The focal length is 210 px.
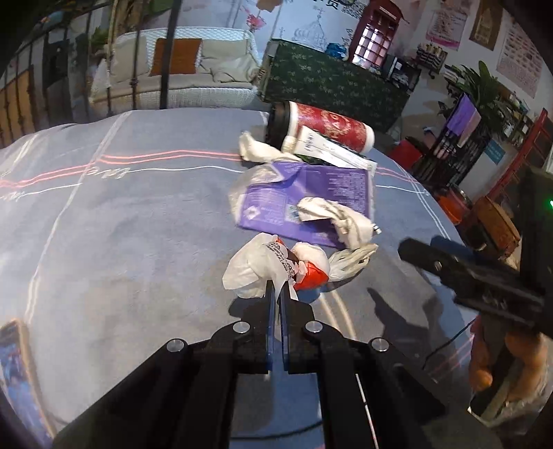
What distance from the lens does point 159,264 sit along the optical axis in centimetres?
16.4

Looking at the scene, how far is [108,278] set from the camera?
0.455 ft

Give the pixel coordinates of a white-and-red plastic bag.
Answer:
[277, 268]

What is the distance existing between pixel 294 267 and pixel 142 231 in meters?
0.151

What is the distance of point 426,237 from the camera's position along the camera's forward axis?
30.0 centimetres

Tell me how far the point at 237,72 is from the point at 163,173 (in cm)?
130.3

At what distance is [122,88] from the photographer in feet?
2.752

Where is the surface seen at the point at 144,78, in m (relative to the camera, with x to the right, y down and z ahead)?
(-0.970, -1.133, 1.001)

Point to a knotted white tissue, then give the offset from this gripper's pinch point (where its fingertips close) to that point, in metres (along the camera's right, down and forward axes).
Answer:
(255, 148), offset (-0.029, -0.146, 0.133)

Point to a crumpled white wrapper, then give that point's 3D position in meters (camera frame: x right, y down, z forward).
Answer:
(340, 220), at (0.065, -0.014, 0.214)

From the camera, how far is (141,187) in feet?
0.696

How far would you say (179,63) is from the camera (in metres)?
1.084

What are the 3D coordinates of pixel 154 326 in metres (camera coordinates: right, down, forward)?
(-0.095, 0.071, 0.131)

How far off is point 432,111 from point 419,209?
107.32 inches

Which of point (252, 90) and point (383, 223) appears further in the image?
point (252, 90)

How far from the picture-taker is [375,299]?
0.646 ft

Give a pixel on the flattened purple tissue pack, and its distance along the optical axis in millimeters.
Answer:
(316, 183), 256 millimeters

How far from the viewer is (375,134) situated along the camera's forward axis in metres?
2.310

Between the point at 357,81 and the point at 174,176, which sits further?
the point at 357,81

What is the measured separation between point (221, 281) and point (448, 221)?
18.94 inches

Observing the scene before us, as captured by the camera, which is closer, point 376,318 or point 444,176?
point 376,318
